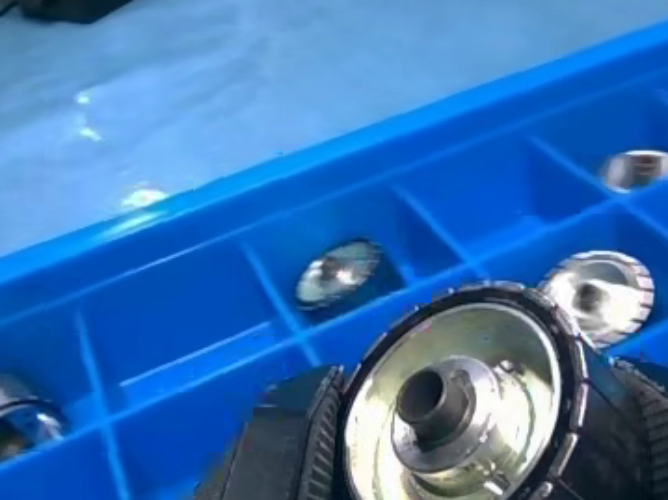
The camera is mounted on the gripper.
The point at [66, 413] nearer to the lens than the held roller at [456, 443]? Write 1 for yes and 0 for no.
0
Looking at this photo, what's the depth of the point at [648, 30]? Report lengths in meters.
roughly 0.239 meters
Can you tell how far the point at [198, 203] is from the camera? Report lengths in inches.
roughly 8.3 inches
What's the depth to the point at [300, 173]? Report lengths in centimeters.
roughly 21.6 centimeters
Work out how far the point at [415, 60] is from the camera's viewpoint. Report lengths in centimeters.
roughly 39.6 centimeters
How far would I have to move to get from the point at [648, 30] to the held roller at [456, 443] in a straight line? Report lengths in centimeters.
roughly 20.8 centimeters
